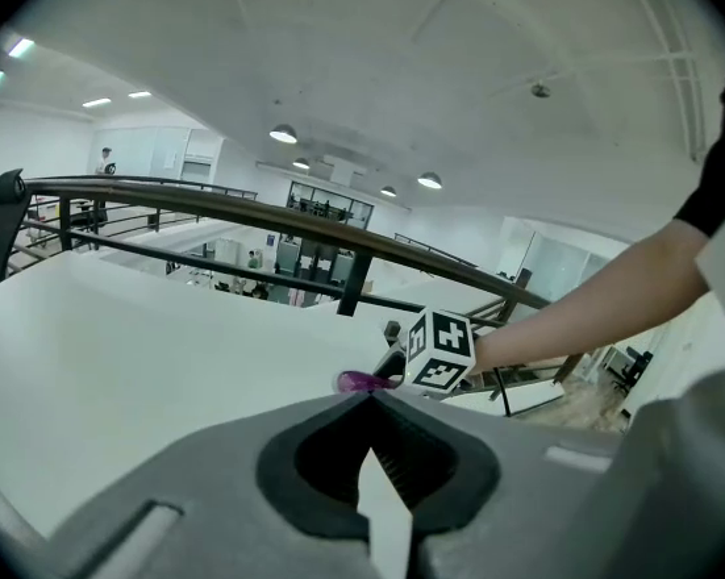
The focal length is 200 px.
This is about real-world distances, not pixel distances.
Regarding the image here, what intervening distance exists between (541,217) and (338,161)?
5.05 m

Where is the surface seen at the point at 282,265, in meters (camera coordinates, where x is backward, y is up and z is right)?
(-6.632, 0.855, -2.776)

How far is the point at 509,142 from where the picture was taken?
2.55m

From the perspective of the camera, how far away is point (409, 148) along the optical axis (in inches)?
156.63

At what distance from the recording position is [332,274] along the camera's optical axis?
793.7cm

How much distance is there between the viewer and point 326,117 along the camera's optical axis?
11.738ft

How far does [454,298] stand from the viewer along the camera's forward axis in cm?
254.2

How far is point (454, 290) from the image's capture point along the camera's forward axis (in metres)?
2.51

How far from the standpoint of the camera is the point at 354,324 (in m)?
0.56

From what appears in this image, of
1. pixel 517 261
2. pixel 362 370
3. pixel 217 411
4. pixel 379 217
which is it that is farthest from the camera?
pixel 379 217

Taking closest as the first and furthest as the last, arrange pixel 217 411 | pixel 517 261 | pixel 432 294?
pixel 217 411, pixel 432 294, pixel 517 261

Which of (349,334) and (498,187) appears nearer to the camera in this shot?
(349,334)

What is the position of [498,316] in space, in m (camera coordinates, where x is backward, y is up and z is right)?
(-2.724, -0.411, 2.129)

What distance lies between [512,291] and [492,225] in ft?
11.78

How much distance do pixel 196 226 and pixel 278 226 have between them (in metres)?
4.24

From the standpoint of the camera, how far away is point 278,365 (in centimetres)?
35.5

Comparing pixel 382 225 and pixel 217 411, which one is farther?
pixel 382 225

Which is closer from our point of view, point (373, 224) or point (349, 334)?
point (349, 334)

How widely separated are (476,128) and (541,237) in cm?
281.7

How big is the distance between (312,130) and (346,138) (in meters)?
0.88

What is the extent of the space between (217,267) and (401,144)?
190.40 inches

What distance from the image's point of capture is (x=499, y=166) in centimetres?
300.8

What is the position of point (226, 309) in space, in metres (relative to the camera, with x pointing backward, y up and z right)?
(-0.435, -0.047, -0.332)
